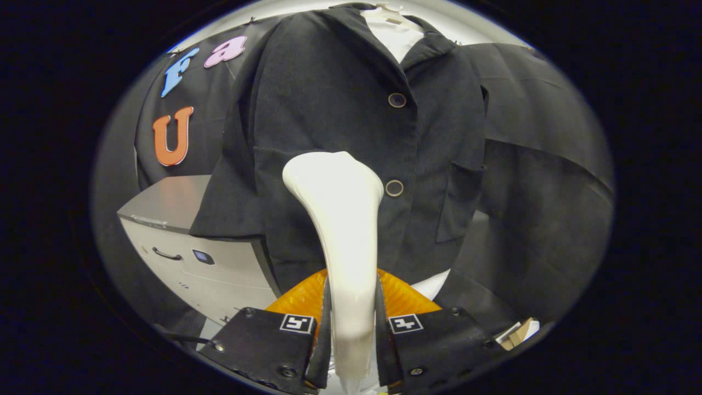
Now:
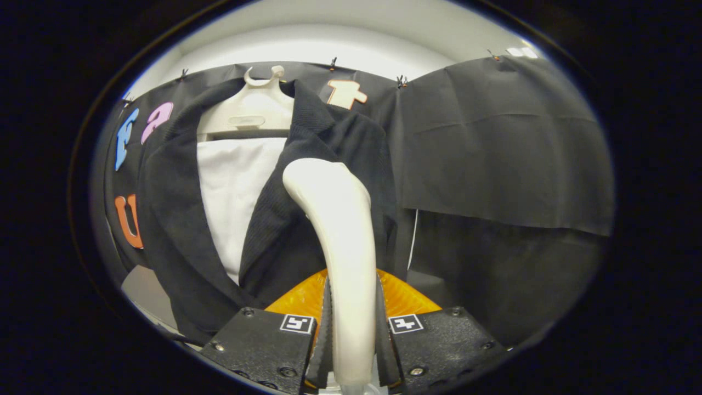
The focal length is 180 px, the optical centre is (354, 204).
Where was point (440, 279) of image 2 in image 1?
[486, 216]
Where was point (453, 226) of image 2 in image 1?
[505, 159]
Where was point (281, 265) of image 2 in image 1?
[431, 78]
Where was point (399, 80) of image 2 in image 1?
[456, 41]
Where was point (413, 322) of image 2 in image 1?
on the gripper
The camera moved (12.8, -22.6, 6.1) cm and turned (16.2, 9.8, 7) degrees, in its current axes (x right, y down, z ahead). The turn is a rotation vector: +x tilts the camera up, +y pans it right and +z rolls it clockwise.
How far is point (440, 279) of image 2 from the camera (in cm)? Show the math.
Match in image 1: (486, 216)
Lens distortion: too large to triangulate
Estimated depth ≈ 70.8 cm
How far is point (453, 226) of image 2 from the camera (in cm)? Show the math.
Match in image 1: (505, 159)
Lens distortion: too large to triangulate
Estimated depth ≈ 65.4 cm
